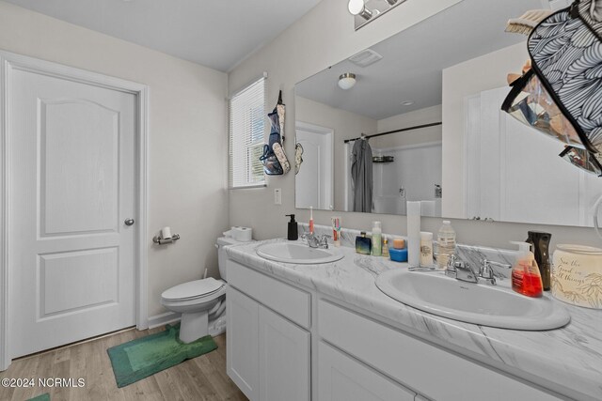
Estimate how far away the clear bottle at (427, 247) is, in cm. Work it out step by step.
Edges: (426, 231), (426, 267)
True size ≈ 14.3 cm
Size in the image = 267 − 231 = 36 px
Focal length ≈ 270 px
Distance = focal length × true size ÷ size in the image = 270 × 14.3 ÷ 36 = 107.2 cm
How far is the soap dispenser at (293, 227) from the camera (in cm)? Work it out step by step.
Edges: (291, 213), (293, 240)
True size ≈ 17.8 cm
Size in the image = √((293 − 291)² + (240 − 213)²) = 27 px
Distance = focal length × true size ÷ size in the image = 270 × 17.8 ÷ 27 = 178.0 cm
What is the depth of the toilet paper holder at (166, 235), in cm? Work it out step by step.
Edges: (153, 237), (180, 237)
True size ≈ 23.2 cm
Size in the image = 180 − 153 = 27 px
Distance = focal length × true size ÷ size in the image = 270 × 23.2 ÷ 27 = 232.0 cm
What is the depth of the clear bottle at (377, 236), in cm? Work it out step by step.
Edges: (377, 221), (377, 256)
True size ≈ 16.8 cm
Size in the image = 256 − 221 = 35 px
Distance = focal length × true size ÷ size in the image = 270 × 16.8 ÷ 35 = 129.6 cm
